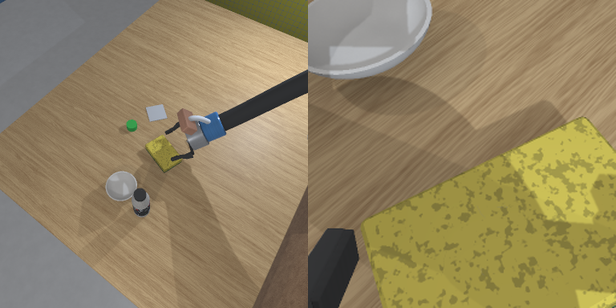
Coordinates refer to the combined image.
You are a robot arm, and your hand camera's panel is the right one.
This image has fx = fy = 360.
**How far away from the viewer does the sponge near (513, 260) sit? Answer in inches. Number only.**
5.1

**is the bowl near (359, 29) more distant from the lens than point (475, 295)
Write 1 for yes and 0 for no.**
1

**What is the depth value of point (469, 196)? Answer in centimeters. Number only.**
14.5

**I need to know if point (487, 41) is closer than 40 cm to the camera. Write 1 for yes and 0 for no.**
1

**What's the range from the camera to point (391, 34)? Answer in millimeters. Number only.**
242

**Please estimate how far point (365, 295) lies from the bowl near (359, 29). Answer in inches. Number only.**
6.8

